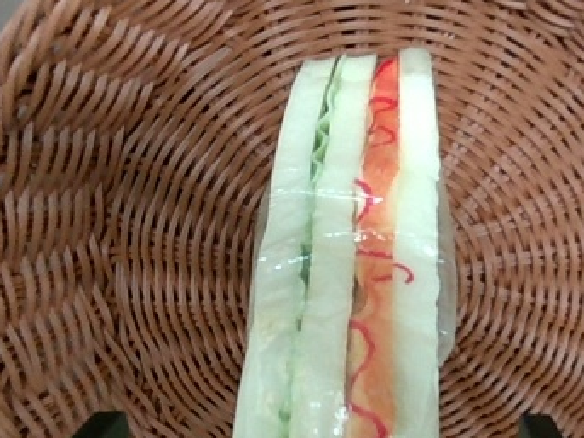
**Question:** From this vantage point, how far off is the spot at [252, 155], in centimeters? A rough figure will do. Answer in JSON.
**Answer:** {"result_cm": 25}

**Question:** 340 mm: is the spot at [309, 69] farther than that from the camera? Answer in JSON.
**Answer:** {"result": false}

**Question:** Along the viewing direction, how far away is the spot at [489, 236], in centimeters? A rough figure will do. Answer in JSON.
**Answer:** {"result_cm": 25}

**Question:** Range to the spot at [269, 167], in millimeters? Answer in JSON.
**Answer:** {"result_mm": 250}

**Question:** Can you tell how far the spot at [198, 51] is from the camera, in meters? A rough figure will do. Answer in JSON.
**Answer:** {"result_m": 0.25}

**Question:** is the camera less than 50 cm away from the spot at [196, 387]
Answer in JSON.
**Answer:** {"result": true}

